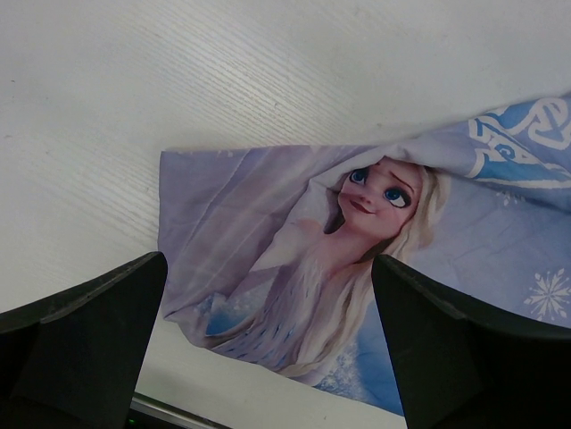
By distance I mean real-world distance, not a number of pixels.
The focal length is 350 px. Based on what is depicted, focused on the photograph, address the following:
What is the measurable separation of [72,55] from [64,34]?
0.039 ft

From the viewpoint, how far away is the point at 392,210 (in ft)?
0.822

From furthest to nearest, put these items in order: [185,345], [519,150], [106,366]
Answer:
[185,345]
[519,150]
[106,366]

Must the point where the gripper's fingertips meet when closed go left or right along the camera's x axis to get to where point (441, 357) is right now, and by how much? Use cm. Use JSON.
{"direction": "right", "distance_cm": 4.5}

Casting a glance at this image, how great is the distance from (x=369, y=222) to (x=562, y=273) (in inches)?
7.21

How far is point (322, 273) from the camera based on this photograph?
257 mm

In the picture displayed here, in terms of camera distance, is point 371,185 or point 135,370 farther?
point 371,185

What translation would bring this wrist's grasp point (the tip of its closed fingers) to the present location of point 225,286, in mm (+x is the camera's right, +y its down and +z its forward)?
(-34, 30, 96)

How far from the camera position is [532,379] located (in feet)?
0.182

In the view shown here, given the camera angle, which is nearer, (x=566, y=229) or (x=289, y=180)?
(x=289, y=180)

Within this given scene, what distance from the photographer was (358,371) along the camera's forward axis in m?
0.278

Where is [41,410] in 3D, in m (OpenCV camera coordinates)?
(-0.052, 0.041, 0.075)

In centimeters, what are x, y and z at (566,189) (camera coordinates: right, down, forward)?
(18.6, -1.9, 22.6)

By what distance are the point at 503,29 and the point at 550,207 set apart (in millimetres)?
128

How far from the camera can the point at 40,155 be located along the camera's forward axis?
214 millimetres

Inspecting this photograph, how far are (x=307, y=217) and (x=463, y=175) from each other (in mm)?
107

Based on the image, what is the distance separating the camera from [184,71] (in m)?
0.216

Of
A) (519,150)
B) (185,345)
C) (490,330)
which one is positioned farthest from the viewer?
(185,345)

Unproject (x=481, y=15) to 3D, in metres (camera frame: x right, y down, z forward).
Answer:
(0.134, -0.137, 0.232)

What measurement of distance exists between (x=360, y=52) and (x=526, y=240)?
0.198 m

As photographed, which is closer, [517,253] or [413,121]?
[413,121]

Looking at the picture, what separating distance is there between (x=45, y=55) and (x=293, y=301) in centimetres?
21.8

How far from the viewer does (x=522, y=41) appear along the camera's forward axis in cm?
23.9

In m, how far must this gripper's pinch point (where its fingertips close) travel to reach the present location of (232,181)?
0.100

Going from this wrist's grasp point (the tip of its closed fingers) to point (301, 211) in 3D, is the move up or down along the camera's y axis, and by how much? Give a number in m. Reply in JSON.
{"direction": "up", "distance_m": 0.023}

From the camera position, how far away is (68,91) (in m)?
0.208

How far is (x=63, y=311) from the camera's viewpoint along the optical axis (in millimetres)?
83
